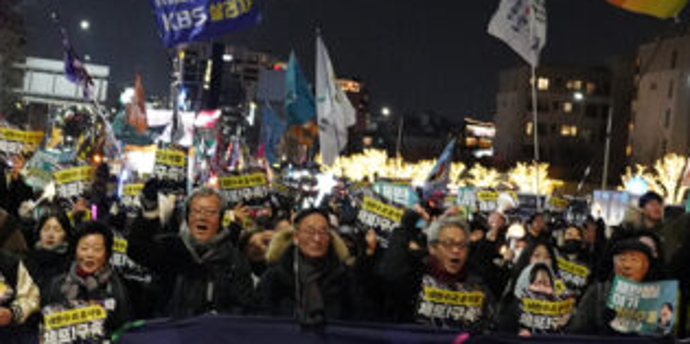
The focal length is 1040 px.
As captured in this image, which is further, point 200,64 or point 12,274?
point 200,64

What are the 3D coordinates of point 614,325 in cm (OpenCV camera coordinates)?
(150, 86, 594)

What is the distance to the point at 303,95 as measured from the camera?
17722 millimetres

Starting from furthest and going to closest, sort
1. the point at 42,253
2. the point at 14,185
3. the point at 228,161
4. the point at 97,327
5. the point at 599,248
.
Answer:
the point at 228,161 > the point at 599,248 > the point at 14,185 > the point at 42,253 > the point at 97,327

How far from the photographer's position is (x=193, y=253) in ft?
20.1

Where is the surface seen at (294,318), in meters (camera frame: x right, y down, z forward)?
(-0.27, 0.78, 5.53)

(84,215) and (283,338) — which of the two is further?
(84,215)

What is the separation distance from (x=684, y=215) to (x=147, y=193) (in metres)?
3.65

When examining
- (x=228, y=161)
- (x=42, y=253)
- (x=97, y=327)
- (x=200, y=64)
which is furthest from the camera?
(x=200, y=64)

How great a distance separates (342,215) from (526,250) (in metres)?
9.54

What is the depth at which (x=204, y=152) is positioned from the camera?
81.5 feet

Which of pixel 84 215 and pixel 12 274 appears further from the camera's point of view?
pixel 84 215

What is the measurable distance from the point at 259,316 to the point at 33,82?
6552cm

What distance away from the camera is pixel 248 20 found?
13916mm

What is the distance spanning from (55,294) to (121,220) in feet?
17.6

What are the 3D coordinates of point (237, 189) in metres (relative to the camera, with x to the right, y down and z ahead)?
(-0.76, 0.12, 7.34)

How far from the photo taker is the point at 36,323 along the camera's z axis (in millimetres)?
5299

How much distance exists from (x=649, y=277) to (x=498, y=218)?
5.09m

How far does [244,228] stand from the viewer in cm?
795

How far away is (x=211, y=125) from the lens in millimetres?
29134

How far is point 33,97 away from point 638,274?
6525 centimetres

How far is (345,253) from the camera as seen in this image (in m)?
6.11

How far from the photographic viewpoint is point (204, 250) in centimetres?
617
